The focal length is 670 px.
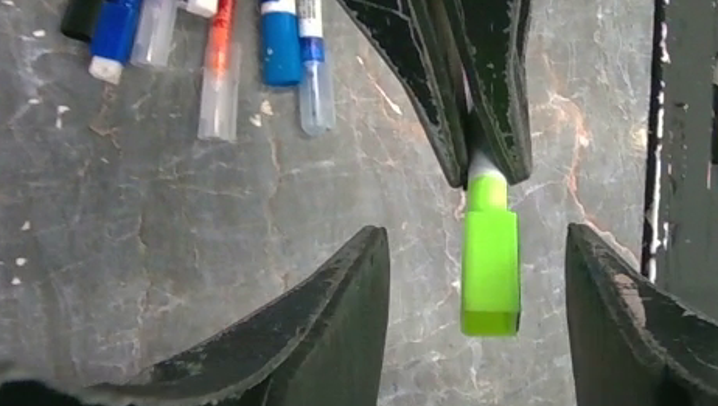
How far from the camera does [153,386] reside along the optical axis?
75mm

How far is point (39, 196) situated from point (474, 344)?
0.196 meters

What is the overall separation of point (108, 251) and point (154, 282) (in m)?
0.022

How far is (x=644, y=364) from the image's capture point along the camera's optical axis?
0.073m

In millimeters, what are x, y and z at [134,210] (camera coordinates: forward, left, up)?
(295, 89, -3)

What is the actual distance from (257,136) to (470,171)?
0.174 m

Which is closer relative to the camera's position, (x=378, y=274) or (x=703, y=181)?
(x=378, y=274)

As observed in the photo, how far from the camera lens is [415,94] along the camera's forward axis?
13.3 centimetres

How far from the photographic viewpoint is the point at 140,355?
29.3 cm

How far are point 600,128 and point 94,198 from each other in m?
0.246

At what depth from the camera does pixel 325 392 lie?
0.092 m

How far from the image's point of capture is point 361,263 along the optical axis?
121 mm

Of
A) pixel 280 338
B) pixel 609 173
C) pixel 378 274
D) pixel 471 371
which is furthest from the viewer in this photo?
pixel 609 173

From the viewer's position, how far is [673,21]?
14.45 inches

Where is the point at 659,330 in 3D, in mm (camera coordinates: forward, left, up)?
(84, -39, -17)

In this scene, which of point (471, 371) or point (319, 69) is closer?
point (319, 69)

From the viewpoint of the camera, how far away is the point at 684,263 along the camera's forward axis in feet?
1.180

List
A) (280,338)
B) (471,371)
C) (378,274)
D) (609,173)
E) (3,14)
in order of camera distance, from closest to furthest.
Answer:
(280,338) < (378,274) < (3,14) < (471,371) < (609,173)

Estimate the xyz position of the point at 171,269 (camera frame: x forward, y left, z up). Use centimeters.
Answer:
(29.7, 7.5, -2.7)

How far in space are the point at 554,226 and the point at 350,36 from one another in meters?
0.141

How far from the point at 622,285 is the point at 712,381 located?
0.124 feet

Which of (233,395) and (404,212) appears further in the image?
(404,212)

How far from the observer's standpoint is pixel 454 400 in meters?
0.324
